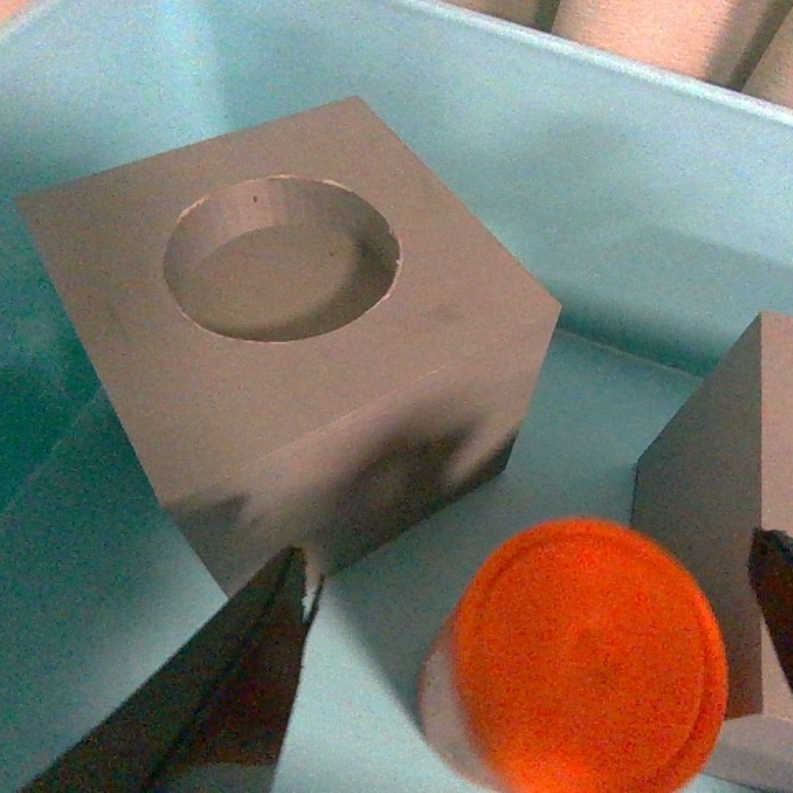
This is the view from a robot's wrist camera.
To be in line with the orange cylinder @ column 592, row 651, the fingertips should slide 0.016m to the right.
